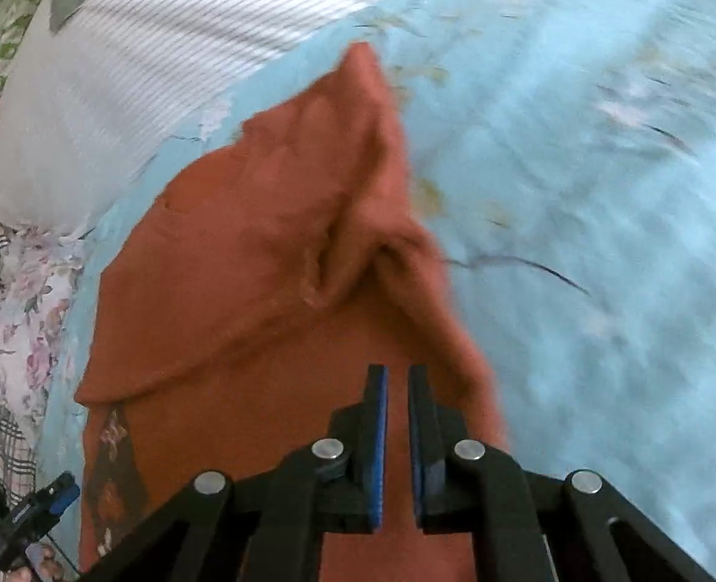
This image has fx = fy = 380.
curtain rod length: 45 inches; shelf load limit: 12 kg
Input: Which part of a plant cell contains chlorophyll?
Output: Chlorophyll is found in the chloroplasts.
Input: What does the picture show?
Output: A black two-jawed gripper is held over a partly folded rust-orange cloth item lying on a light blue sheet.
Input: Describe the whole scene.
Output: A rust-orange piece of fabric with a dark patterned band lies partly folded on a light blue sheet with faint markings. A pale striped item and some floral fabric are along the left side. Black gripper jaws reach in from the bottom, and part of another black device with a blue tip is at the lower left, with fingertips just below it.
Input: What is the distance between the camera and pixel (x=375, y=146)?
Output: Around 22.9 cm
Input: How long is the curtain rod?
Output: The curtain rod is 45 inches long.
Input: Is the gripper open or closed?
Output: It is slightly open, with a narrow gap between the jaws.
Input: Tell me the distance from the viewpoint to the rust-orange garment at (x=249, y=253).
Output: Around 30.4 cm
